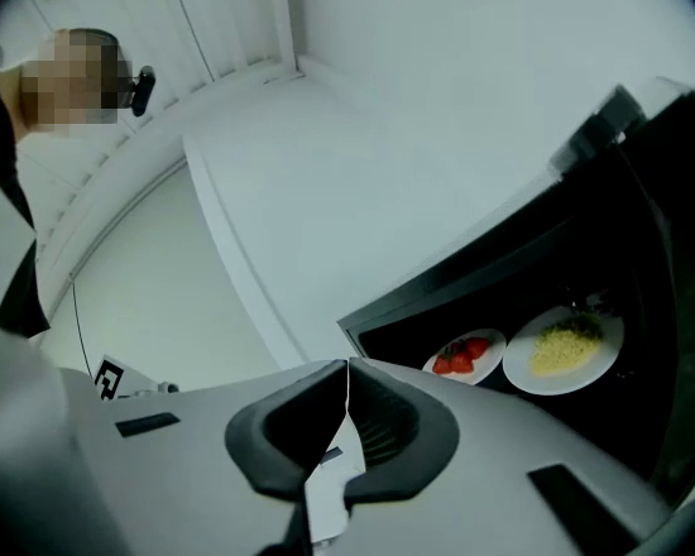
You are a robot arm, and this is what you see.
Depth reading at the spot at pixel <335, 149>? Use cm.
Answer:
roughly 86.8 cm
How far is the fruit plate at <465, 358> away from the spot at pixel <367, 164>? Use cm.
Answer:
roughly 89.7 cm
